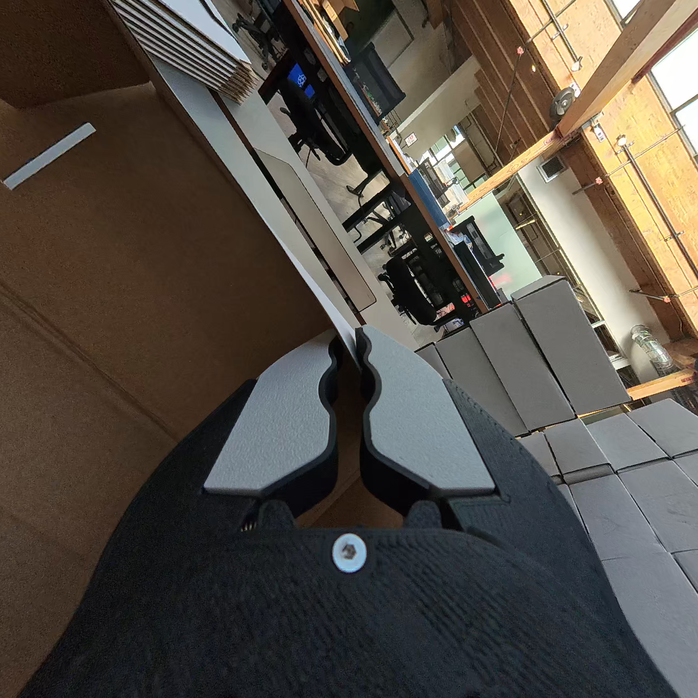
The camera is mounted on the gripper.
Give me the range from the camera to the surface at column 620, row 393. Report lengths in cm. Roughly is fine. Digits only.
32
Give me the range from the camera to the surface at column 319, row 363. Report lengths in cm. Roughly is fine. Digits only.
10
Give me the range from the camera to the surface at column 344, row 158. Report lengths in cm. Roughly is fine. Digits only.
224
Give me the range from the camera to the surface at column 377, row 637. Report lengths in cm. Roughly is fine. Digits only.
4
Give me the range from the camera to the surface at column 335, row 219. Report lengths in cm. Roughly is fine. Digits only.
51
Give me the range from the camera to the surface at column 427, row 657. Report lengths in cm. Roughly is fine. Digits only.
4
